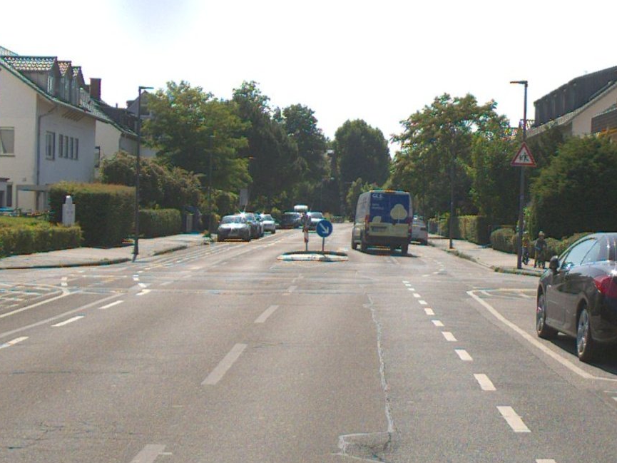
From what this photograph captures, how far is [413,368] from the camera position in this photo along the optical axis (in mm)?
11324

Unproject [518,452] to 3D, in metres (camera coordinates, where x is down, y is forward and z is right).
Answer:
(1.35, 7.32, 1.35)

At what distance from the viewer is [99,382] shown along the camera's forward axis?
34.0 feet

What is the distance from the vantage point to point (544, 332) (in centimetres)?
1526

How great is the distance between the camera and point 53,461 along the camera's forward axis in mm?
6992

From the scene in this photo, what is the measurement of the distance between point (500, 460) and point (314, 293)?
49.9 ft

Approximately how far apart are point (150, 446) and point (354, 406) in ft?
7.05

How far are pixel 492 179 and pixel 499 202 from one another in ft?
4.33

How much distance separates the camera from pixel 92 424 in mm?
8328

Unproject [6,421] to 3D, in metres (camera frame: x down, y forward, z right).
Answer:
(1.32, 8.49, -2.19)

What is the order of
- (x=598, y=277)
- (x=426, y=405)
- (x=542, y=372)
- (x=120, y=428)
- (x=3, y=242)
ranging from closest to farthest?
1. (x=120, y=428)
2. (x=426, y=405)
3. (x=542, y=372)
4. (x=598, y=277)
5. (x=3, y=242)

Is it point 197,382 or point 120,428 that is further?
point 197,382

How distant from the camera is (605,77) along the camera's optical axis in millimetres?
67634

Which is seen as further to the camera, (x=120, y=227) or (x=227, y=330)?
(x=120, y=227)

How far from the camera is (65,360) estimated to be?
1182 cm

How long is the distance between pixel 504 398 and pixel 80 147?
63.9m

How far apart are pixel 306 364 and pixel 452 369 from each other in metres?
1.47

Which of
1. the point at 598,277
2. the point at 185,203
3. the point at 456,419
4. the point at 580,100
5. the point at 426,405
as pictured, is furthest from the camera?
the point at 185,203

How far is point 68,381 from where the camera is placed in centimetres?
1044

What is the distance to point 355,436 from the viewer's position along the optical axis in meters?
7.88

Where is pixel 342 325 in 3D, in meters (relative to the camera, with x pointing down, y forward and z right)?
(1.20, 15.41, 0.46)

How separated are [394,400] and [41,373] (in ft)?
11.6
